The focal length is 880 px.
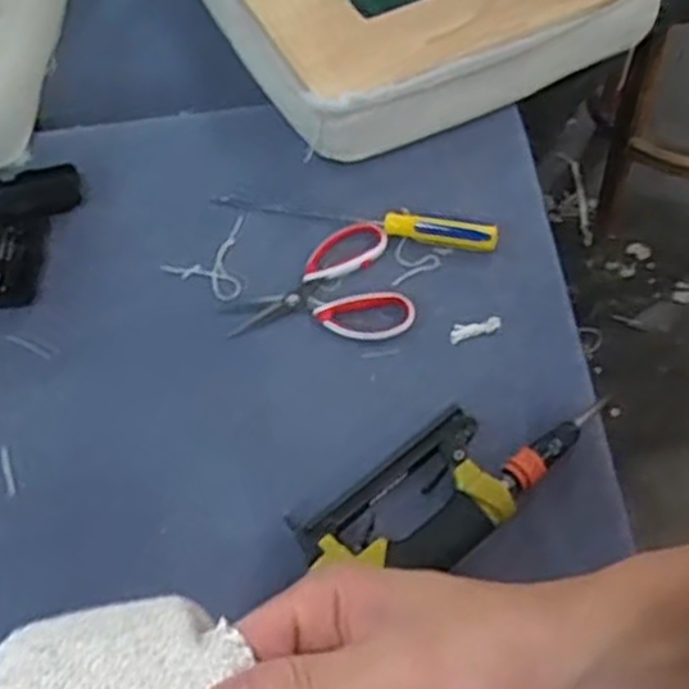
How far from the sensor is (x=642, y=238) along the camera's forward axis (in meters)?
1.82

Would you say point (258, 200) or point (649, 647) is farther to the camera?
point (258, 200)

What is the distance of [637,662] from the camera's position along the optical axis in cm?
31.3

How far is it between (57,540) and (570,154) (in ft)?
4.75

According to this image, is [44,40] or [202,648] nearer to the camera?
[202,648]

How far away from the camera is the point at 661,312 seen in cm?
174.2

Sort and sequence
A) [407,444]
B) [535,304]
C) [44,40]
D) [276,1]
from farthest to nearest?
[44,40]
[276,1]
[535,304]
[407,444]

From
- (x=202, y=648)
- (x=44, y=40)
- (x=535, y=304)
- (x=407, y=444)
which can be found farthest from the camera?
(x=44, y=40)

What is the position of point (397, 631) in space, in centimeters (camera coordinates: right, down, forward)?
(1.7, 9.3, 29.0)

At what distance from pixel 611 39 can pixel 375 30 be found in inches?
10.83

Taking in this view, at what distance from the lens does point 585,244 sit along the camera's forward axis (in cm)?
186.0

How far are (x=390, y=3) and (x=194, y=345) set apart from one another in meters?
0.44

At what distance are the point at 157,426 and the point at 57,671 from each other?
55.5 centimetres

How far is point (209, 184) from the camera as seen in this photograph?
3.110 ft

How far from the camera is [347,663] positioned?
280 mm

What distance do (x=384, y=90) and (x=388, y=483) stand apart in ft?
1.32

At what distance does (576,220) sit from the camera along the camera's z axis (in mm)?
1871

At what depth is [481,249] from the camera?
2.879 ft

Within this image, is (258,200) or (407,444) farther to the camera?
(258,200)

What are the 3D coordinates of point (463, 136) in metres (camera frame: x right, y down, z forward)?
(0.131, -0.228, 0.945)

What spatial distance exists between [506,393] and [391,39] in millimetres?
413

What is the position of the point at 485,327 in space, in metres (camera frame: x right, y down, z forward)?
(0.136, -0.016, 0.844)

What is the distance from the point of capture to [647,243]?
5.963 ft
